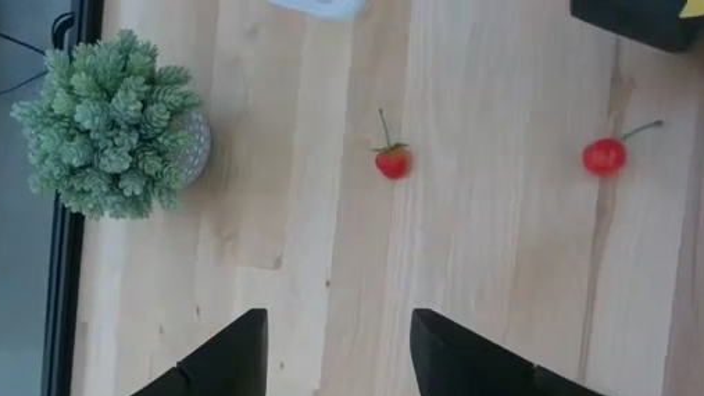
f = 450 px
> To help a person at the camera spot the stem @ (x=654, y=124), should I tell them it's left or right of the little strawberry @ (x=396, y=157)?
right
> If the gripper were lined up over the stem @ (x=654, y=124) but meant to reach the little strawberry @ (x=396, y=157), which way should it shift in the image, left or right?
left
